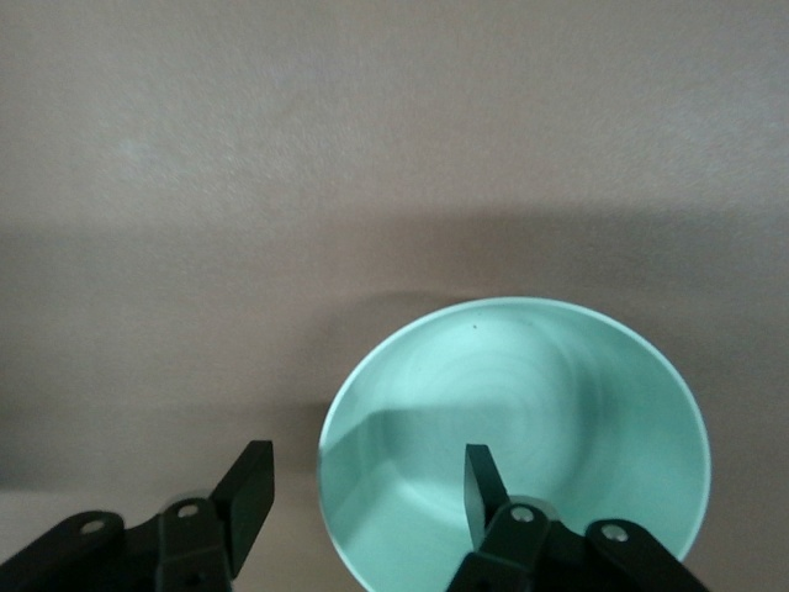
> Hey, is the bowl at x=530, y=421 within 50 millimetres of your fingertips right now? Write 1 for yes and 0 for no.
0
